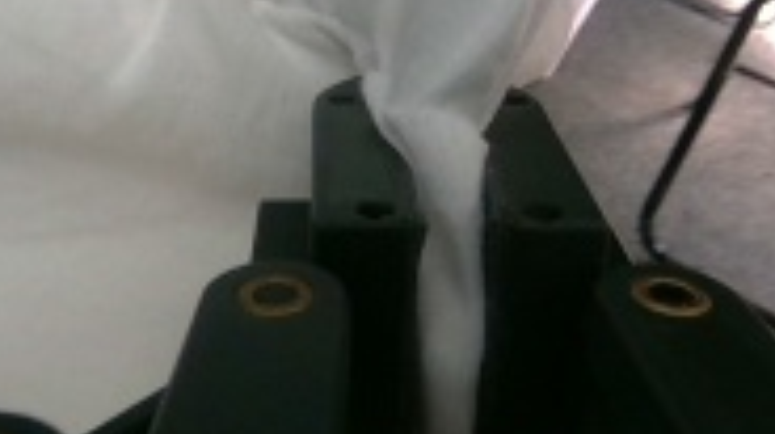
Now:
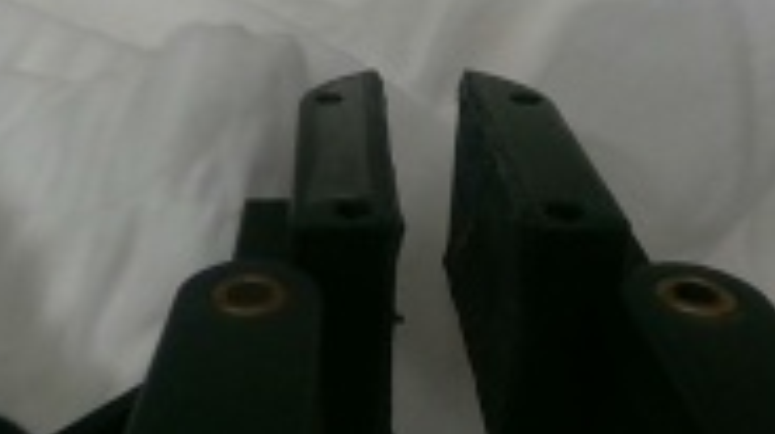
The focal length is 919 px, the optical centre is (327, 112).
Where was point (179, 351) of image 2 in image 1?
on the gripper
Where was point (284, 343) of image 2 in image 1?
on the gripper
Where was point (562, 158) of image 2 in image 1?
on the gripper
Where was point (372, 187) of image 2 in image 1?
on the gripper
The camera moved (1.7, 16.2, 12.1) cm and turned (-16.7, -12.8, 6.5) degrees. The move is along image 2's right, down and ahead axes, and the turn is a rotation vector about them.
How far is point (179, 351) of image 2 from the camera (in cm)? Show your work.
In image 1: it moves with the camera, so can't triangulate
Estimated depth ≈ 6.3 cm
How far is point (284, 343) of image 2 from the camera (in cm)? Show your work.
In image 1: it moves with the camera, so can't triangulate
Estimated depth ≈ 6.4 cm
